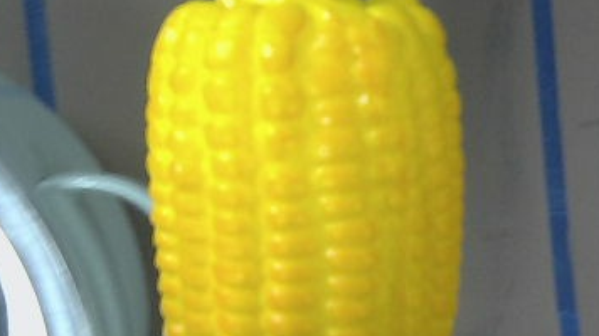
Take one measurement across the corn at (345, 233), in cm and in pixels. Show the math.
Real size ≈ 4.8 cm
Endpoints: (153, 233), (463, 233)
Apparent size = 463 − 153 = 310 px
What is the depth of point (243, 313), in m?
0.111
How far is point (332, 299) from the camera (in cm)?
10.9
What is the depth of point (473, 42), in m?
0.382
